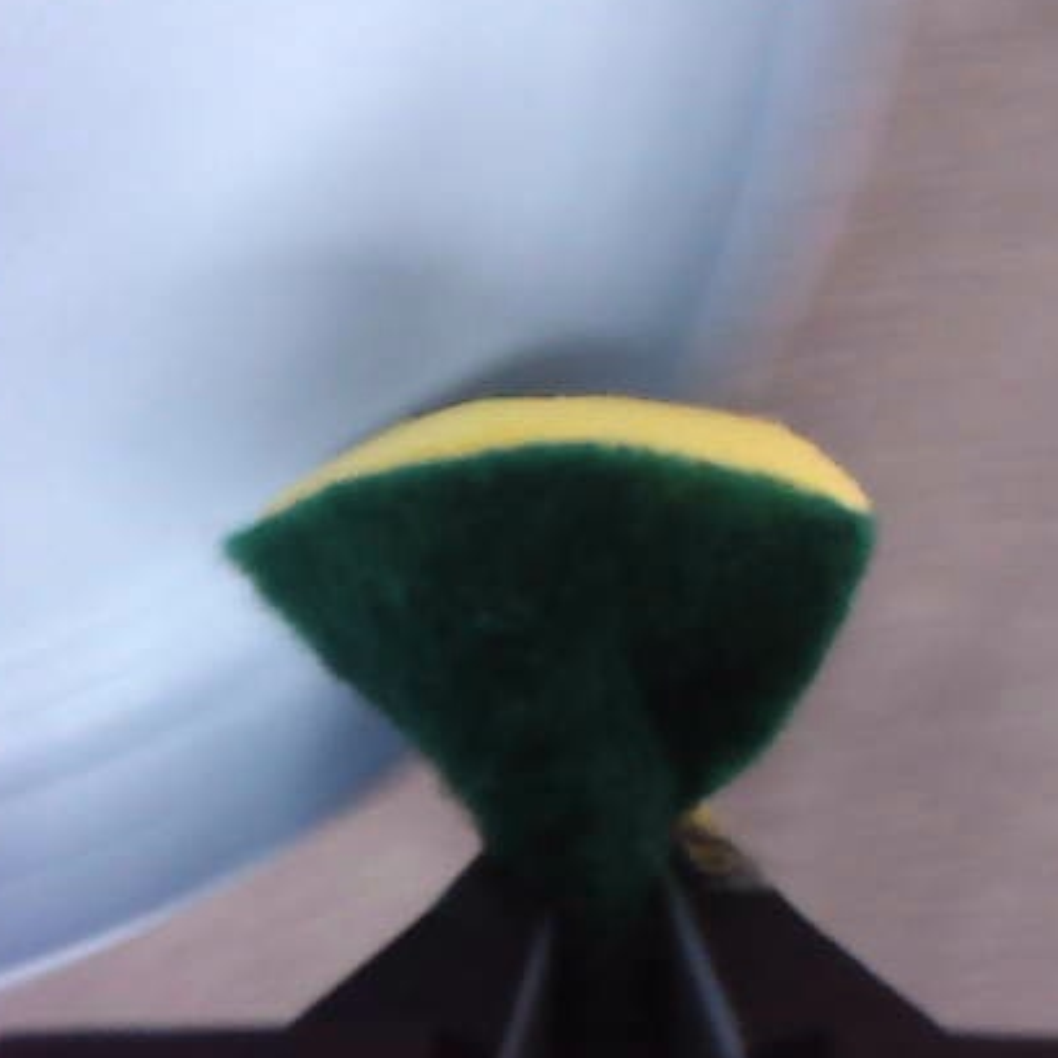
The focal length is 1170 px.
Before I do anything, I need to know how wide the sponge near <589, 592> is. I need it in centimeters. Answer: About 4.6 centimeters.
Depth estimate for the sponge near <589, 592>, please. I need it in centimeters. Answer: It's about 10.1 centimeters away.
